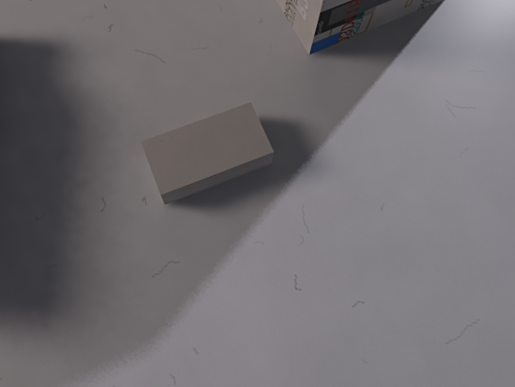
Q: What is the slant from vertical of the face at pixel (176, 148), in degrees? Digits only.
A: 90
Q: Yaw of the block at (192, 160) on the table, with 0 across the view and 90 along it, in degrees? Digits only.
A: 23
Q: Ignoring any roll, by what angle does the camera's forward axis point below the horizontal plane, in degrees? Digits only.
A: 73
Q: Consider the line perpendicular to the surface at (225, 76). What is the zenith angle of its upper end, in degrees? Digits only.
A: 0
